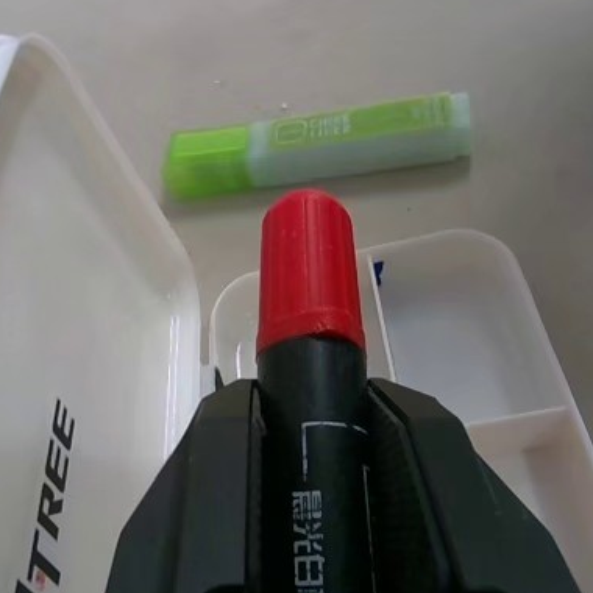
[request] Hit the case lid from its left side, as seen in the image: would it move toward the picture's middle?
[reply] Yes
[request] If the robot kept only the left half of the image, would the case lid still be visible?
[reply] Yes
